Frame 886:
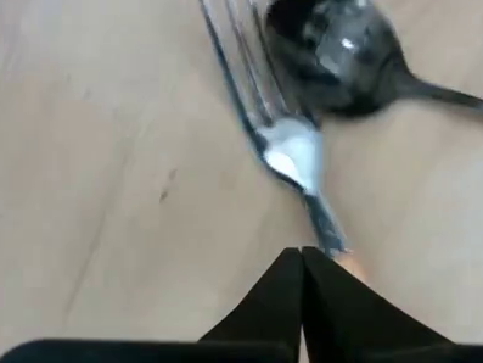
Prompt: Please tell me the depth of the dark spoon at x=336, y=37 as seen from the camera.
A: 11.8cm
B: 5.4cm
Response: A

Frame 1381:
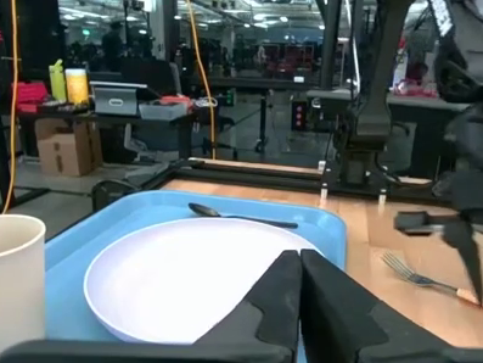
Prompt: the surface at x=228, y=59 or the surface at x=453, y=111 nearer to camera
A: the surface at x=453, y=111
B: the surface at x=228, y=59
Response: A

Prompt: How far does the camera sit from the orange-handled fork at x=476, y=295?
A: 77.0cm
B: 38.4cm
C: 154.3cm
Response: B

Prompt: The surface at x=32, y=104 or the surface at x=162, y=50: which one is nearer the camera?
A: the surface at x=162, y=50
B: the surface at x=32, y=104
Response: B

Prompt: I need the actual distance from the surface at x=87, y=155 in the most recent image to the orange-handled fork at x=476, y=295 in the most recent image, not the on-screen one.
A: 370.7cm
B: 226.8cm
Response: A

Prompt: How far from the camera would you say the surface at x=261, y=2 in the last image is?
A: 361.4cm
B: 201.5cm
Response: A

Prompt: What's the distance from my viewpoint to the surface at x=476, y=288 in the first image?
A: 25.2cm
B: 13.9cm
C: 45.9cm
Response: B

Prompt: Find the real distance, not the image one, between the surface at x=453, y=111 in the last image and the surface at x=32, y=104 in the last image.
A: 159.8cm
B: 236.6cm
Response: B

